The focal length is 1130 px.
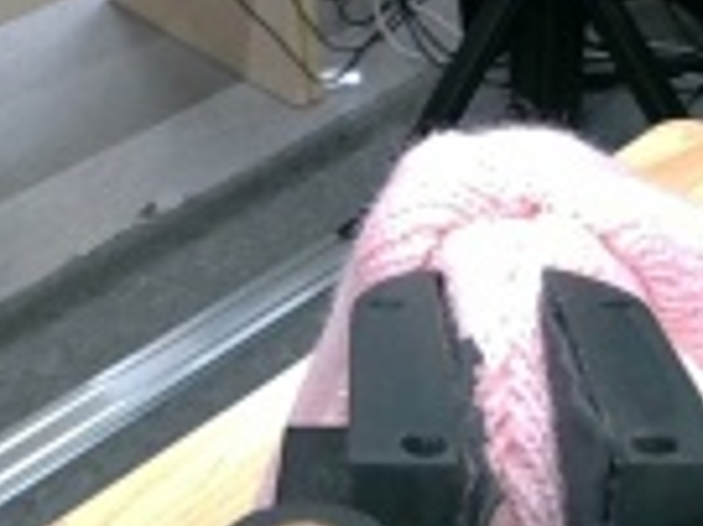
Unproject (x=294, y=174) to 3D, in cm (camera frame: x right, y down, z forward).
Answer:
(-8.3, -12.8, 166.3)

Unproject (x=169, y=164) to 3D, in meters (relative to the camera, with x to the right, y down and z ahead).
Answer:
(-0.270, -0.146, 1.691)

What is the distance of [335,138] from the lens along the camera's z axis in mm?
1725

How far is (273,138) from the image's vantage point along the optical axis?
1.734m

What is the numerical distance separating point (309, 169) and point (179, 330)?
36.5 cm

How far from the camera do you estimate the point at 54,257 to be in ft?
5.074

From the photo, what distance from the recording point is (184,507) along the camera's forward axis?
477mm

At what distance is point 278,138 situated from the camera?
173.3 cm

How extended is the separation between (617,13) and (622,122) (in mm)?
267

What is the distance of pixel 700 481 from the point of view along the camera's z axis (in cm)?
7.8

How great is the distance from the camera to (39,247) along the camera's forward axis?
1561mm

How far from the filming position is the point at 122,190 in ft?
5.421

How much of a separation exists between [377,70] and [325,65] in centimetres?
8.5

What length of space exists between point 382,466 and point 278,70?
5.697 feet

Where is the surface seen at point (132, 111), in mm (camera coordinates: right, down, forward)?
(-346, -238, 1809)

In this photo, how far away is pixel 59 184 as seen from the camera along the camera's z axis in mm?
1668
